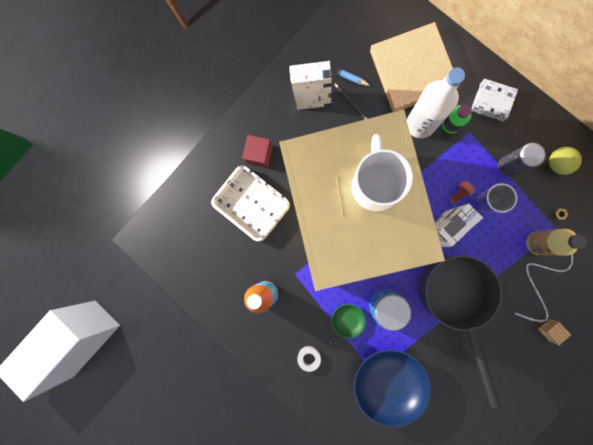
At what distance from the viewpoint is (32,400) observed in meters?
1.92

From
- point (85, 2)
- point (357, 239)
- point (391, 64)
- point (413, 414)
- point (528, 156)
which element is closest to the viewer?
point (357, 239)

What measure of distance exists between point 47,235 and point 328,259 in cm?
173.7

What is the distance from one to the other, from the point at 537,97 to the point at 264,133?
706 mm

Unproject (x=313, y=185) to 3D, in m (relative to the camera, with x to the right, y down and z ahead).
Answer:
(0.033, -0.069, 0.769)

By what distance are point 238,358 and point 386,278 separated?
1.431ft

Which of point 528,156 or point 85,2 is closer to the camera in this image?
point 528,156

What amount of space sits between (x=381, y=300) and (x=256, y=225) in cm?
37.3

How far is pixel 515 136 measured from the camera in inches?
41.26

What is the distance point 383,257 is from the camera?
75.0cm

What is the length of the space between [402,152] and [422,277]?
1.268 feet

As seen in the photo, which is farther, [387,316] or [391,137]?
[387,316]

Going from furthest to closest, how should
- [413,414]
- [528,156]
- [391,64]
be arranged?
[391,64] > [413,414] > [528,156]

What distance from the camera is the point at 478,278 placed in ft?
3.37

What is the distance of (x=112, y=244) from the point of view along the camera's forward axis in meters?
1.94

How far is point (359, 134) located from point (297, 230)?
378 mm

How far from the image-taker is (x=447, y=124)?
1027 millimetres

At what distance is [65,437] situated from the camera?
1896mm

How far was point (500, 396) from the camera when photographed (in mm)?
1011

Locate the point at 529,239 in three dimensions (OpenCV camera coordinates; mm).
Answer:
(575, 41, 1013)

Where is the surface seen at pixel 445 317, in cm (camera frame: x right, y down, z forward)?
(37.2, 23.6, 102.7)

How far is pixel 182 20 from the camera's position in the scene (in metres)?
1.91

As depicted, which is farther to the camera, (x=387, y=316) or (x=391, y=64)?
(x=391, y=64)
